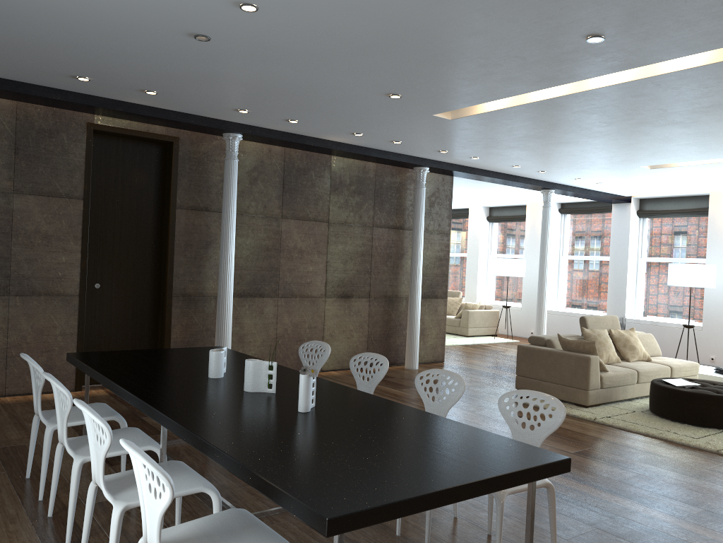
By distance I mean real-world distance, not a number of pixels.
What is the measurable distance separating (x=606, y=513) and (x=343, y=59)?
11.8 feet

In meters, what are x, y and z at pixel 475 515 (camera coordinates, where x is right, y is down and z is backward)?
(0.69, 1.47, -3.77)

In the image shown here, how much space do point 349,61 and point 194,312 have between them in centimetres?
378

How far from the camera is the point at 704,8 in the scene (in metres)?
3.50

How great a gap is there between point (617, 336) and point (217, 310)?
509cm

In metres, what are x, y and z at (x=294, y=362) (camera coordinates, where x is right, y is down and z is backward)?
(-0.87, 1.18, -8.14)

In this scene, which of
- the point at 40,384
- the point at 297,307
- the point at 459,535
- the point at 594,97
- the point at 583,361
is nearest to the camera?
the point at 459,535

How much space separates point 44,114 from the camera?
627 cm

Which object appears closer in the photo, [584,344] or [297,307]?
[584,344]

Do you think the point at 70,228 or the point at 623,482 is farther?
the point at 70,228

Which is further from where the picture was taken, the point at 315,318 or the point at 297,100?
the point at 315,318

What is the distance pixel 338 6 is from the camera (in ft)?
12.2

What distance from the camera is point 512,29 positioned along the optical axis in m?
3.94

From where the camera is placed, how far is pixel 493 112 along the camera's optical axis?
606cm

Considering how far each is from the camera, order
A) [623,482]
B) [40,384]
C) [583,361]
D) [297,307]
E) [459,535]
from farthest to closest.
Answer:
[297,307] > [583,361] > [623,482] > [40,384] > [459,535]

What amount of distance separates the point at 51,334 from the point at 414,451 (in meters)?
5.12

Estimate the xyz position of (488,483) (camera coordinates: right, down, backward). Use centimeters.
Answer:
(46, 76, -225)

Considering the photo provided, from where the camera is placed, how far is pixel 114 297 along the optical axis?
6.97 meters

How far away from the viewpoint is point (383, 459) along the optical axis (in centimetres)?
241

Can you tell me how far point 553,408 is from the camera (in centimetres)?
676

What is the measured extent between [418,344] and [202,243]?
3460mm

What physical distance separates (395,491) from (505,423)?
167 inches

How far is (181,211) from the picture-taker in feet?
23.5
